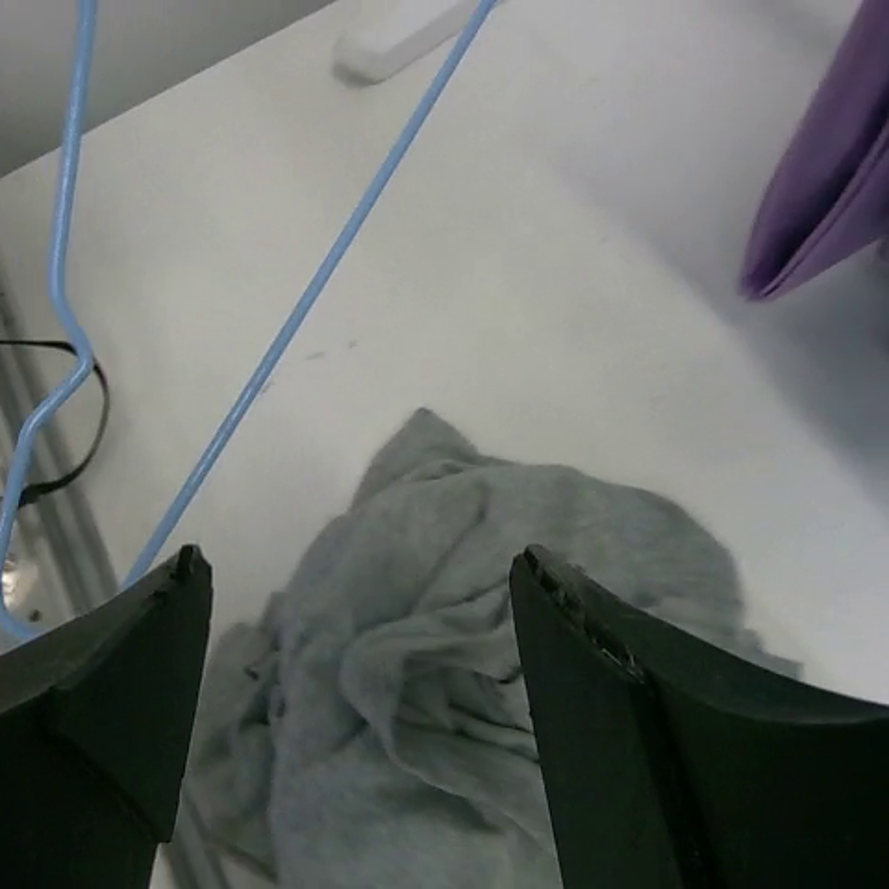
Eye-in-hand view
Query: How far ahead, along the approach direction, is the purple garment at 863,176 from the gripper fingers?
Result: Approximately 163 millimeters.
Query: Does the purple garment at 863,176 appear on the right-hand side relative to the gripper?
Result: Yes
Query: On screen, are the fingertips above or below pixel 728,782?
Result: Above.
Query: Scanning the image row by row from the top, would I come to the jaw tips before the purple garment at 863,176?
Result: No.
